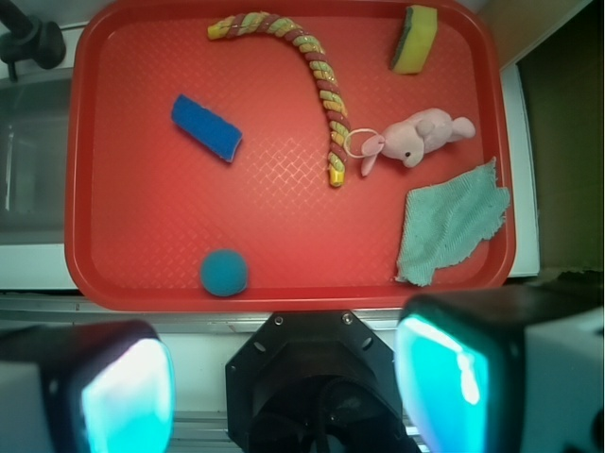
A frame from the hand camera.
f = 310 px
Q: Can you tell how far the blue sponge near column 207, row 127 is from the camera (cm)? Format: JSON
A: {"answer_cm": 27.1}
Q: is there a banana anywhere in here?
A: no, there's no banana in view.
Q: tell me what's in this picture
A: a red tray seen from above holds a twisted rope, a small pink plush toy, a green cloth, a yellow sponge, a blue block and a blue ball, with a gripper at the bottom edge.
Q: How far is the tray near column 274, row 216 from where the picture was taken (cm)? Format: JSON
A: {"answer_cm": 28.3}
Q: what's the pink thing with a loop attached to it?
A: a small plush toy animal
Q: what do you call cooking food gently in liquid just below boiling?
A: simmering
